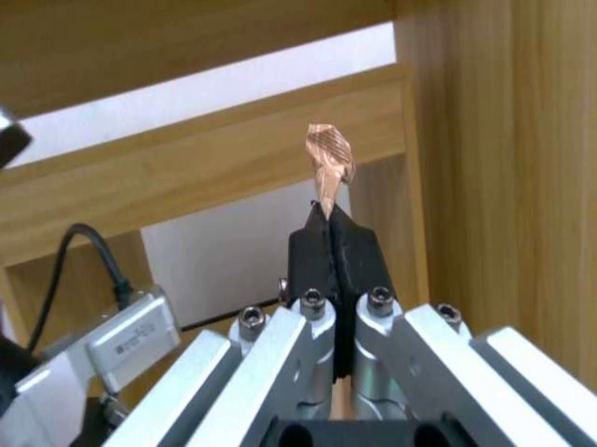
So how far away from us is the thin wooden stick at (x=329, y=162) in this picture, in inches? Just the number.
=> 5.5
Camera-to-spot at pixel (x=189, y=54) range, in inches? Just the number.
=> 22.1
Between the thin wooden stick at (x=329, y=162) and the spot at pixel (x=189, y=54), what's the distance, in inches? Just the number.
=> 20.5
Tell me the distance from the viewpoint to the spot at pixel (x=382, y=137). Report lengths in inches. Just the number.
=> 16.9
